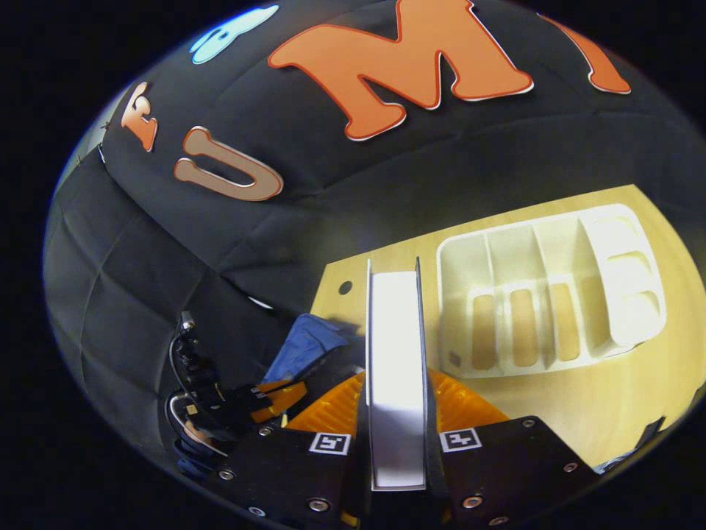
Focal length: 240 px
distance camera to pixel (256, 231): 68 cm.
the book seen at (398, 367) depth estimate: 12 cm.
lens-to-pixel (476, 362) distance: 37 cm.
